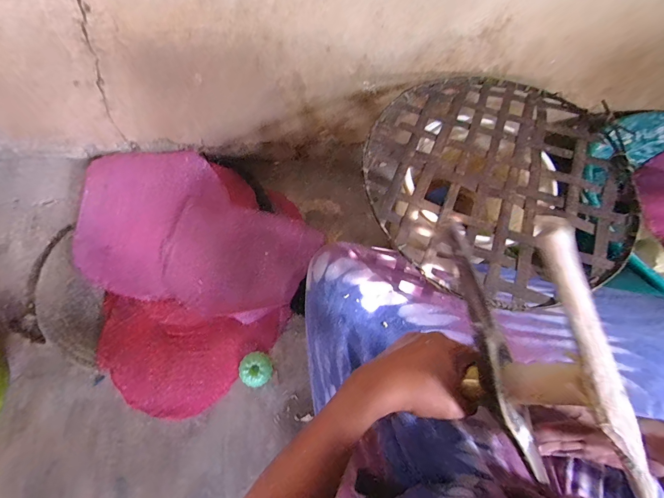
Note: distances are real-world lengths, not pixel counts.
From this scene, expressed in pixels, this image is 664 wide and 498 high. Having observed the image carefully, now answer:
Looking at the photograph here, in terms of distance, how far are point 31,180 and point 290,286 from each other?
0.679m

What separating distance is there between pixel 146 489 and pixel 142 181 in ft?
1.949

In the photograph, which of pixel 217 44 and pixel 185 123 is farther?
pixel 185 123

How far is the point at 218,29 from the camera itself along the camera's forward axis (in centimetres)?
54.1

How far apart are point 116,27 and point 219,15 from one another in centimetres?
17.0

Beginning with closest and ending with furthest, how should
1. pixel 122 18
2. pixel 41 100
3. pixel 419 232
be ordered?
pixel 419 232, pixel 122 18, pixel 41 100

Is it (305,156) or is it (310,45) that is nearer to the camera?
(310,45)

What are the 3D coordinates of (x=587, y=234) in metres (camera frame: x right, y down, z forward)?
(0.364, -0.021, 0.480)

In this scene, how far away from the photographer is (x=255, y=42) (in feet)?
1.850

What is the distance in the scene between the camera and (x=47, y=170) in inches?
31.48

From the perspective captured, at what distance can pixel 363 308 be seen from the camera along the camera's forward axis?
503 millimetres

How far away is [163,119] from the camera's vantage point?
0.704 meters

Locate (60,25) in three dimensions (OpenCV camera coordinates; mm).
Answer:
(-431, -354, 534)

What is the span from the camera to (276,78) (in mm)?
624

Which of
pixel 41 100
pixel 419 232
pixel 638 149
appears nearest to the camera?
pixel 419 232

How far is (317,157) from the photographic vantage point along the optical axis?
2.611 ft

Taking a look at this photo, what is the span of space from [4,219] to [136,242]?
1.107 ft

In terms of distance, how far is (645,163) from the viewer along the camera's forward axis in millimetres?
813

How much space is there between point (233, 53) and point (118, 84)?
0.241 m

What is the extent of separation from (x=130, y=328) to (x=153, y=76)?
47.6 cm

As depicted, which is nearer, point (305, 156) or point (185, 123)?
point (185, 123)

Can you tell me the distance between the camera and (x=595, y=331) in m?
0.234

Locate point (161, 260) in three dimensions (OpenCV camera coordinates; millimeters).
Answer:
(-360, 24, 710)
